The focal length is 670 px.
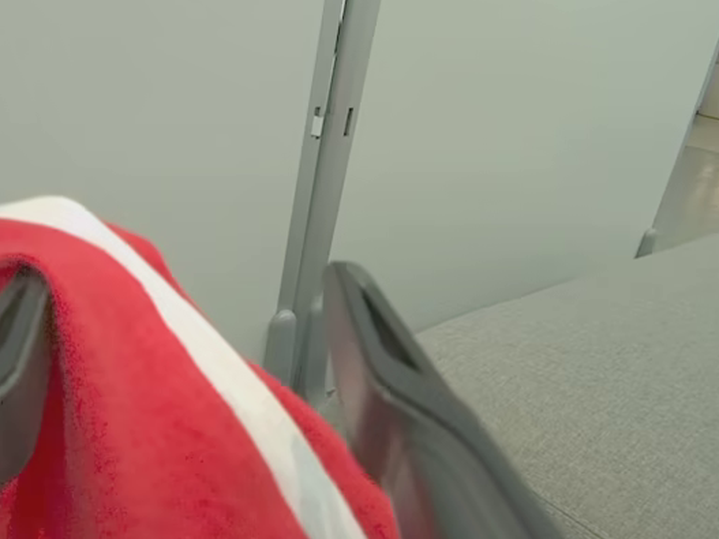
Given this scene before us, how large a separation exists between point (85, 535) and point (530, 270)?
123.4 cm

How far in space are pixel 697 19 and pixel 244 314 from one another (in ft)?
3.33

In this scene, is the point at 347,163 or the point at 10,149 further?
the point at 347,163

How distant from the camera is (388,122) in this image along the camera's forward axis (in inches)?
33.93

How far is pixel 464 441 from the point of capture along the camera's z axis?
7.9cm

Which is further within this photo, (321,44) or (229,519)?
(321,44)

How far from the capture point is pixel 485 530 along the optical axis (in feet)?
0.23

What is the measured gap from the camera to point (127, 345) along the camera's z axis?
94 millimetres

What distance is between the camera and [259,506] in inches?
3.66

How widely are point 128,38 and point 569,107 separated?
78.1cm

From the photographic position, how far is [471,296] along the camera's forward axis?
1.18 meters

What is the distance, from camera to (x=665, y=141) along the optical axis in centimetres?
143.5

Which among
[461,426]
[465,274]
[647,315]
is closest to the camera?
[461,426]

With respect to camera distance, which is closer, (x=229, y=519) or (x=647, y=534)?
(x=229, y=519)

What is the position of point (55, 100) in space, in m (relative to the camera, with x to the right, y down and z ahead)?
(-0.257, -0.148, 0.532)

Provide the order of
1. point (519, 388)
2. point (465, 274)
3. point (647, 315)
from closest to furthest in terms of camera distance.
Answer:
point (519, 388) → point (647, 315) → point (465, 274)

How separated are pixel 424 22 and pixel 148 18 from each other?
0.38 m

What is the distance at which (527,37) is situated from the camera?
39.12 inches

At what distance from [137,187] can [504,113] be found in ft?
1.94

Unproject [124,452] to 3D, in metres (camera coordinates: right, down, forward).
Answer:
(-0.031, 0.025, 0.087)

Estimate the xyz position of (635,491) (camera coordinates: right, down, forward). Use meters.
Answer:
(0.171, 0.142, 0.489)

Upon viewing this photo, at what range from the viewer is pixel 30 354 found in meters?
0.08
